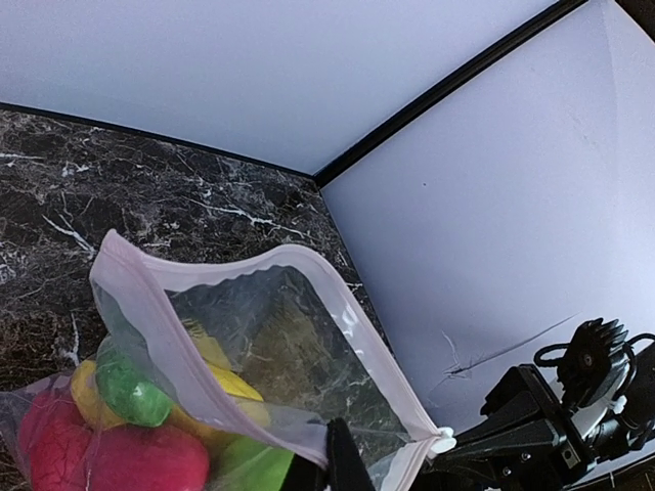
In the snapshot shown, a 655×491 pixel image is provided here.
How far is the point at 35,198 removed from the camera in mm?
318

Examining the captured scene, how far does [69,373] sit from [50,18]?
1.352 ft

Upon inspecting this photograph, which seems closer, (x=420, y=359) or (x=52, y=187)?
(x=52, y=187)

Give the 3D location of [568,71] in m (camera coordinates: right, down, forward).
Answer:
(0.570, -0.402, 0.590)

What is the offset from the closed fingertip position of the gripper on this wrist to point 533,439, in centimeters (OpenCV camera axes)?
(13.0, 6.4, 7.3)

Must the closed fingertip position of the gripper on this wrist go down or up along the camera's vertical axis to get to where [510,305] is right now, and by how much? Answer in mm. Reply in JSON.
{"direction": "down", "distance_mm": 72}

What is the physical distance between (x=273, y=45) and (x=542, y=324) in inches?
29.49

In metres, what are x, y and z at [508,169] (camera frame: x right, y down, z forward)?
(0.419, -0.172, 0.687)

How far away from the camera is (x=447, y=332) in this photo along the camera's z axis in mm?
757

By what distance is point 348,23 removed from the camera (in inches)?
20.10

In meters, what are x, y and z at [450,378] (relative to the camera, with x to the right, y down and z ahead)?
(0.310, 0.309, 0.745)

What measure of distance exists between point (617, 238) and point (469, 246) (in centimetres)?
34.2

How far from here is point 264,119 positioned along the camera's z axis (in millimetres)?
650

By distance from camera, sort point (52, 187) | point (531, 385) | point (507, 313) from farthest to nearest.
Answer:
point (507, 313)
point (52, 187)
point (531, 385)

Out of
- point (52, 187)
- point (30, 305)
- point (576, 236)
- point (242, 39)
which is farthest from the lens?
point (576, 236)

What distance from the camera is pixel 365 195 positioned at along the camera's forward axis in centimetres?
89.6

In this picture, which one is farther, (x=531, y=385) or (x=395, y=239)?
(x=395, y=239)

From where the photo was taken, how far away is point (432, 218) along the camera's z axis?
792 mm

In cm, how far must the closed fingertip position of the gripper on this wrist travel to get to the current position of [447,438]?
12.3

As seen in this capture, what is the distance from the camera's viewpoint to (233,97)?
22.28 inches

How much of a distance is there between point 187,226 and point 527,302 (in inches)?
26.66

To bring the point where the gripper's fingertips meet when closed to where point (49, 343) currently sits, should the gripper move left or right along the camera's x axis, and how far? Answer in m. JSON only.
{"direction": "left", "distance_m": 0.270}

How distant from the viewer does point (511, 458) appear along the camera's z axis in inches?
7.12

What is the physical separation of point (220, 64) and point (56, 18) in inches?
10.45

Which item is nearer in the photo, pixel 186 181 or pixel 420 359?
pixel 186 181

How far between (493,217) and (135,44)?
74.6 cm

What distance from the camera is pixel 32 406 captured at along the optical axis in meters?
0.211
